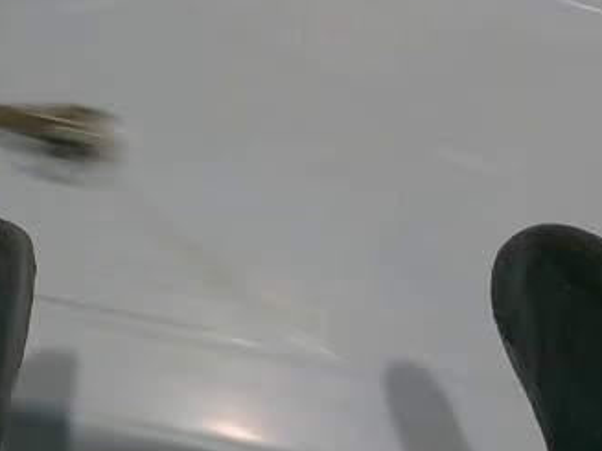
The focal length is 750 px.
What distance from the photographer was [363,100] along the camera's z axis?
308 mm

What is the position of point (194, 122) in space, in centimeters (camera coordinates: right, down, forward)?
(-3.8, -3.6, 26.3)

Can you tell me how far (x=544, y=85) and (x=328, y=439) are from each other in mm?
245

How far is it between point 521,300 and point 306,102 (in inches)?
8.09

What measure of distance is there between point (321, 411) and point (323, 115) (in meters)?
0.147

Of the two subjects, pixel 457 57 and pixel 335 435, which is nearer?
pixel 335 435

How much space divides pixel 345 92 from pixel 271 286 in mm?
134

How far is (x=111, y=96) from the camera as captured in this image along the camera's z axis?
26.7 cm

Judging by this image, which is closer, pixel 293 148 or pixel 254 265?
pixel 254 265

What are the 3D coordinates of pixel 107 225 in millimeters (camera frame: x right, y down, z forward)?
(-55, 0, 207)

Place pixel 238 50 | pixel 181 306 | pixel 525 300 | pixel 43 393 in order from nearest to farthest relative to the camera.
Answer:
pixel 525 300, pixel 43 393, pixel 181 306, pixel 238 50

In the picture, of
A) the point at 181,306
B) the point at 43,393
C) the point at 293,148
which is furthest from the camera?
the point at 293,148

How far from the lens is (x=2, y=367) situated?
0.279 ft

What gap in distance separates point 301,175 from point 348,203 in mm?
19

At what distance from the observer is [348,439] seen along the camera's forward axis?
0.534 ft

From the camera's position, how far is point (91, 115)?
250mm

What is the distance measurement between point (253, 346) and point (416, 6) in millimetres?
299

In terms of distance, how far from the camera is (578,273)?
3.53 inches

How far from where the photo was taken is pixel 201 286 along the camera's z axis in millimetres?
193

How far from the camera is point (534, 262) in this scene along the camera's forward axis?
0.322 ft

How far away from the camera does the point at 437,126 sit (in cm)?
30.0

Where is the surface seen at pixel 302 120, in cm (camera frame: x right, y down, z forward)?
(0.0, -3.9, 28.2)
